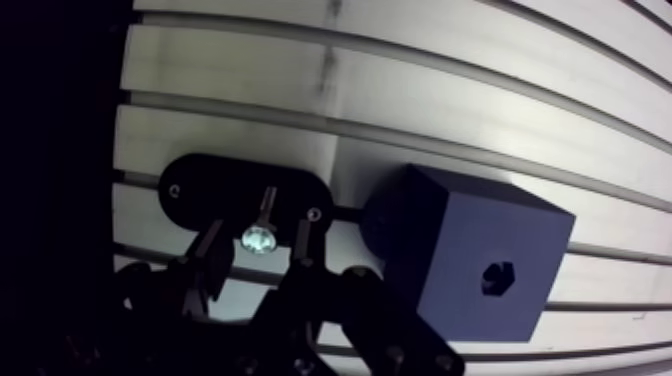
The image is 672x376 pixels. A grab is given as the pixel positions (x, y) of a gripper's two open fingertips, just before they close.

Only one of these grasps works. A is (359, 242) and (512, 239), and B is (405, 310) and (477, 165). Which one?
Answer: B

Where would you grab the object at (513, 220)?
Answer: [[433, 324], [477, 170]]

